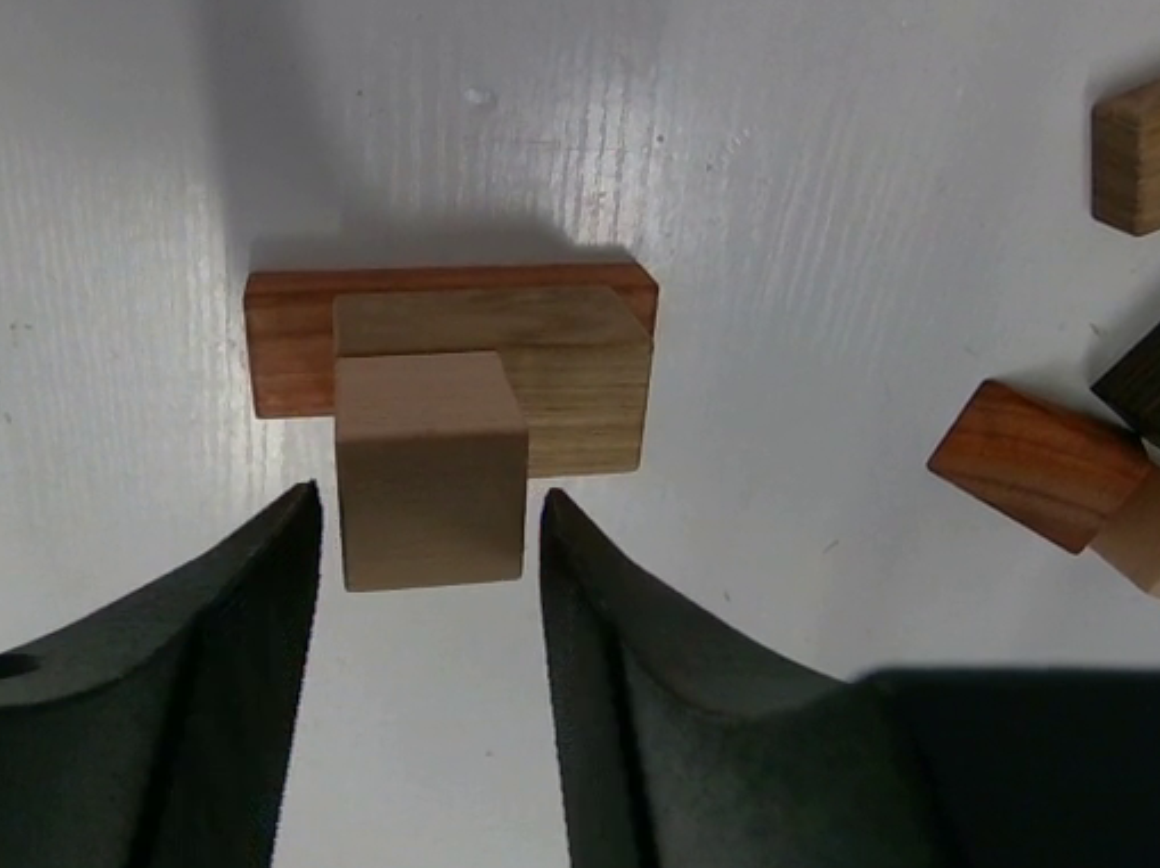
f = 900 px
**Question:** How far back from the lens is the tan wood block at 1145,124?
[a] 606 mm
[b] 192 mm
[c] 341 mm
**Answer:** [b] 192 mm

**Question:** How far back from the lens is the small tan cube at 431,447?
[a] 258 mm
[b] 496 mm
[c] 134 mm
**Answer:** [c] 134 mm

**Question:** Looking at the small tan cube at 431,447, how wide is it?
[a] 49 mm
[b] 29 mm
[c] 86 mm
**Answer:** [b] 29 mm

